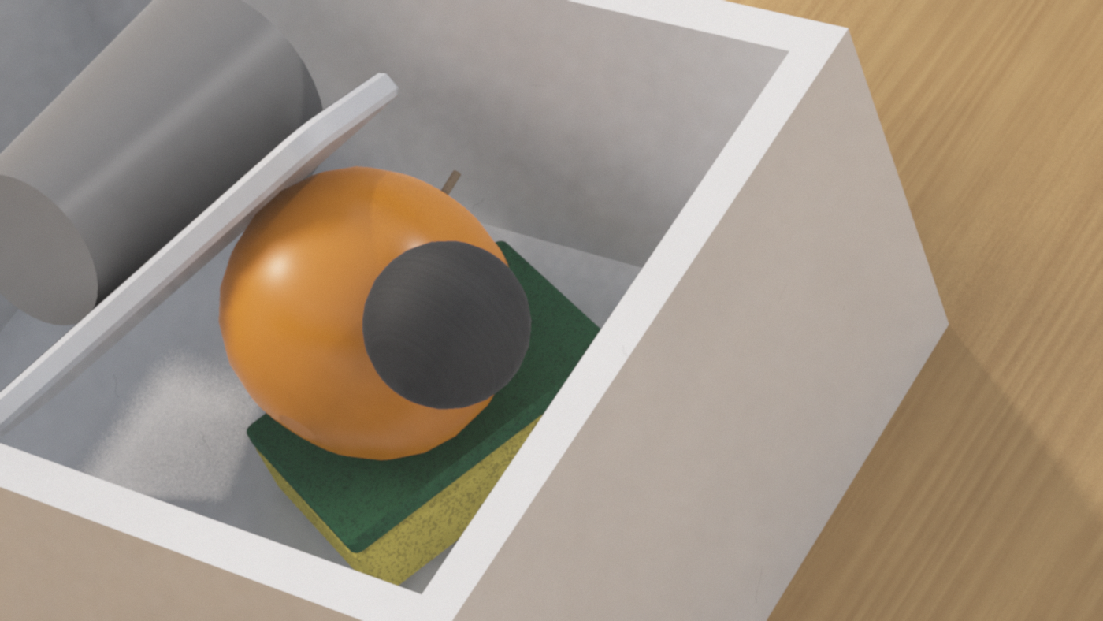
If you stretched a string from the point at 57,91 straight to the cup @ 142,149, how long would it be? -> I get 14.5 cm.
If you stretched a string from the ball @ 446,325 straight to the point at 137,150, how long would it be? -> I get 12.5 cm.
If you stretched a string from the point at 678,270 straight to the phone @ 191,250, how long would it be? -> I get 14.2 cm.
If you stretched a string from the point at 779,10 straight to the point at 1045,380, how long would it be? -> I get 18.0 cm.
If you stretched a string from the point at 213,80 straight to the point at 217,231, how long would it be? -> I get 6.3 cm.
